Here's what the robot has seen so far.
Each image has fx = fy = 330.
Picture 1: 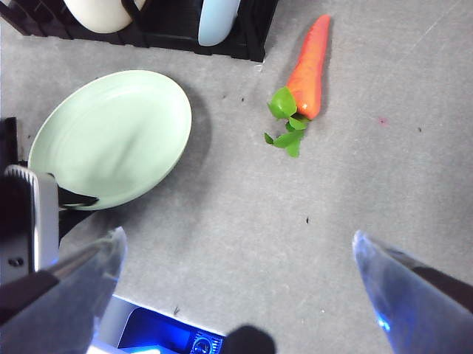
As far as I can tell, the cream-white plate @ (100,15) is thirty-seven centimetres from the camera.
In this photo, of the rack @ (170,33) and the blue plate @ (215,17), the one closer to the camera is the blue plate.
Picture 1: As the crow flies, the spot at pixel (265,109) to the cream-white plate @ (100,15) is twenty-one centimetres.
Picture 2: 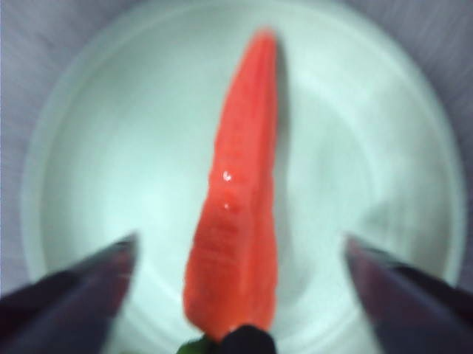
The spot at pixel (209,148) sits eighteen centimetres from the camera.
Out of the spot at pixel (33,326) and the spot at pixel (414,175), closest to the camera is the spot at pixel (33,326).
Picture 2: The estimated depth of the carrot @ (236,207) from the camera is fourteen centimetres.
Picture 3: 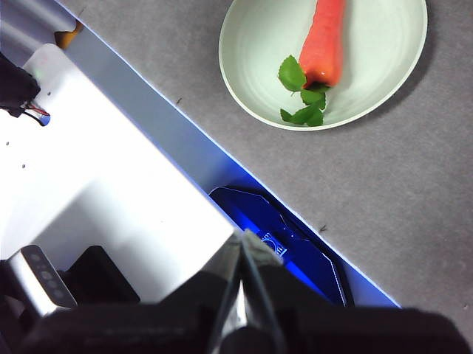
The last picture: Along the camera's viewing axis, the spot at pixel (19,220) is forty-five centimetres out.
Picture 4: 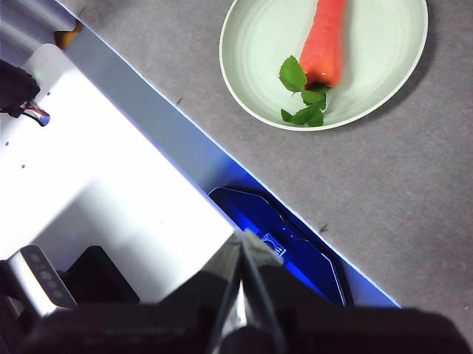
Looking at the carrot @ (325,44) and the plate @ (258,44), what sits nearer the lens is the carrot.
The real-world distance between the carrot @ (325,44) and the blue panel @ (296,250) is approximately seventy centimetres.
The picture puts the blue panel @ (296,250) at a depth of ninety-two centimetres.
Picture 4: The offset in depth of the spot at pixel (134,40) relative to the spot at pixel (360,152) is eleven centimetres.
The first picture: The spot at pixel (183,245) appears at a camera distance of thirty-six centimetres.
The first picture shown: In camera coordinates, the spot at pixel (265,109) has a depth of thirty-nine centimetres.
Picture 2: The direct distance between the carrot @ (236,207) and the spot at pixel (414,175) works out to nine centimetres.
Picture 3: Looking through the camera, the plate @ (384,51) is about thirty-two centimetres away.
